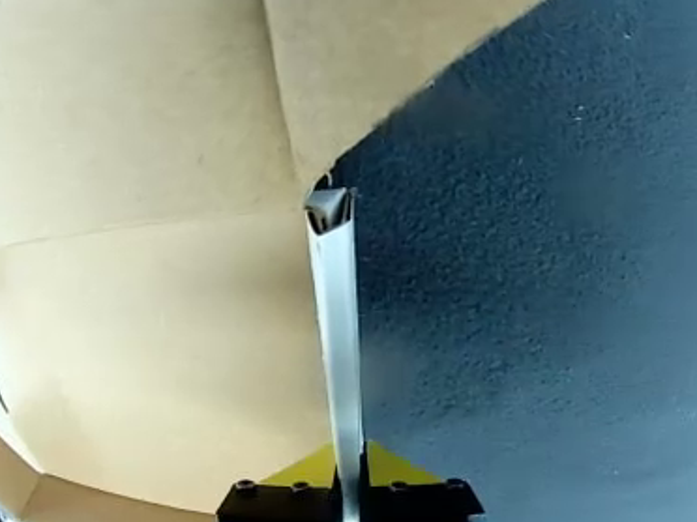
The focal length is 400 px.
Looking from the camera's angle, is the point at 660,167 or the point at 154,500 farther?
the point at 154,500

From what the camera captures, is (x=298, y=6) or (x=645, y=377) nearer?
(x=298, y=6)

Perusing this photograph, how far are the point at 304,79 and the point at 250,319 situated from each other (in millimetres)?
66

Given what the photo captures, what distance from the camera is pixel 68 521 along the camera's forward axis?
0.126 m

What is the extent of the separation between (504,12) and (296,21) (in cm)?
5.0

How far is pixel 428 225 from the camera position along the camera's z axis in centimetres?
10.0

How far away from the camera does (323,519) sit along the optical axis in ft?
0.213

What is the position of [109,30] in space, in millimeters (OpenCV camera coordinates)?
(-63, -64, 78)

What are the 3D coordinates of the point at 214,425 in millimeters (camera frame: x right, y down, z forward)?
(-48, 57, 125)

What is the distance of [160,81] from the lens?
0.084 m

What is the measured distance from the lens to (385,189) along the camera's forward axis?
0.322 feet

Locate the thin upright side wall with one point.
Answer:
(336,328)

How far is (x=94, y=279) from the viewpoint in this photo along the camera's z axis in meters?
0.109

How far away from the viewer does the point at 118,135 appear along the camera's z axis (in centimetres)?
9.0

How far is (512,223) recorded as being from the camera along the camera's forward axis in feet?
0.320

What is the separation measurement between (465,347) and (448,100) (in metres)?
0.069

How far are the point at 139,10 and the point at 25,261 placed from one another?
9.7 centimetres
